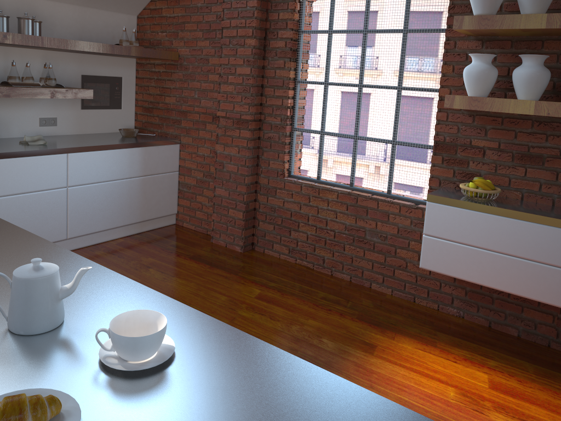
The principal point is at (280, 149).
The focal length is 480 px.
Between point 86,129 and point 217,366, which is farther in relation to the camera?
point 86,129

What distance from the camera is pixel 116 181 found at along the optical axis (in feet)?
13.9

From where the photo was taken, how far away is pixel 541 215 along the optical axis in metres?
2.62

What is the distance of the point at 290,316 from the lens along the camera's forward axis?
3.11 metres

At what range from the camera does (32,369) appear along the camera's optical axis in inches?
37.1

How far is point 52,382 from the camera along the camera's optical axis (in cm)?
91

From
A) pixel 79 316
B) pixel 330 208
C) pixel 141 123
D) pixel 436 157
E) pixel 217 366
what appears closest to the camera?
pixel 217 366

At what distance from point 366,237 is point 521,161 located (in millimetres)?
1224

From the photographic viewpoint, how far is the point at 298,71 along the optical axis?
3.97 metres

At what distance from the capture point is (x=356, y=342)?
285cm

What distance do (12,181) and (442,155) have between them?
3059 mm

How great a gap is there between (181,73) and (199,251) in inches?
67.8

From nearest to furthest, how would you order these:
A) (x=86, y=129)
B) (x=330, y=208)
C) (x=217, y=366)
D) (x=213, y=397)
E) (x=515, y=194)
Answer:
1. (x=213, y=397)
2. (x=217, y=366)
3. (x=515, y=194)
4. (x=330, y=208)
5. (x=86, y=129)

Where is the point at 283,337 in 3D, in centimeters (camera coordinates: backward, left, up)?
(-284, -2, -111)

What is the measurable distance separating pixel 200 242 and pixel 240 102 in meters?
1.33

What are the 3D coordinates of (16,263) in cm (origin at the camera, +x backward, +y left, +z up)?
(-144, 79, -34)

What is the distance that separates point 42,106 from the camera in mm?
4333

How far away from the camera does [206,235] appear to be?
458 centimetres

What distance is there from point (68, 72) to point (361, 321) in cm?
338

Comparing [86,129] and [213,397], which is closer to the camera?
[213,397]

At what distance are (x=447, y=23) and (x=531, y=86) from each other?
0.75 m

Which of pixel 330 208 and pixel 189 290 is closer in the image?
pixel 189 290

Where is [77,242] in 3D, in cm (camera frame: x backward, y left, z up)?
(-402, 169, -77)
